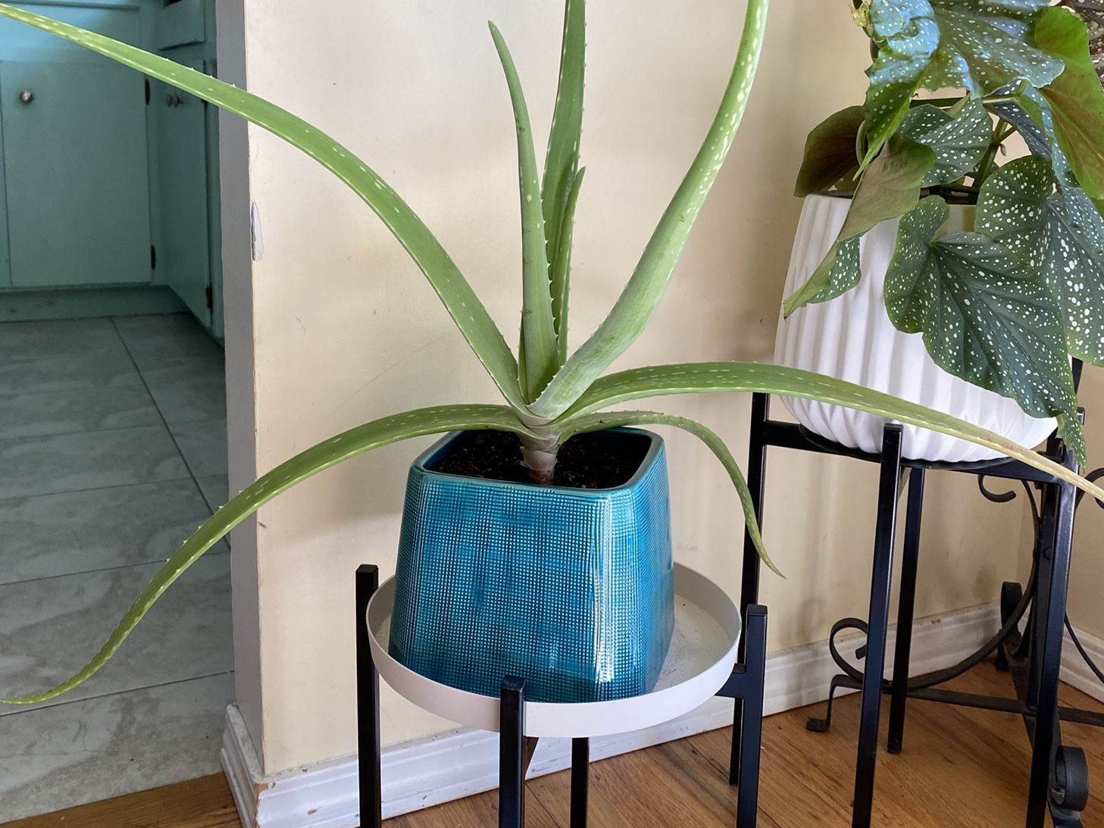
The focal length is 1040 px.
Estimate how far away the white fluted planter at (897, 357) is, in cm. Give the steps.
Endpoints: (802, 207), (998, 456)
Physical span: about 26.9 cm
Span in the image = sqrt((998 - 802)^2 + (456 - 207)^2) = 317 px
Distance from the camera = focal length * physical span / span in the image = 1040 * 26.9 / 317 = 88.3 cm
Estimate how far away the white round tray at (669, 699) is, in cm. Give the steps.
Endpoints: (370, 657), (740, 639)
Physical span: about 23.5 cm
Span in the image = sqrt((740 - 370)^2 + (657 - 639)^2) = 370 px
Distance from the camera = focal length * physical span / span in the image = 1040 * 23.5 / 370 = 66.1 cm
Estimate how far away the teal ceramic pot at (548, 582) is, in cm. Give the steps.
Endpoints: (395, 571), (674, 571)
Physical span: about 17.3 cm
Span in the image = 674 - 395 = 279 px
Distance from the camera = focal length * physical span / span in the image = 1040 * 17.3 / 279 = 64.5 cm
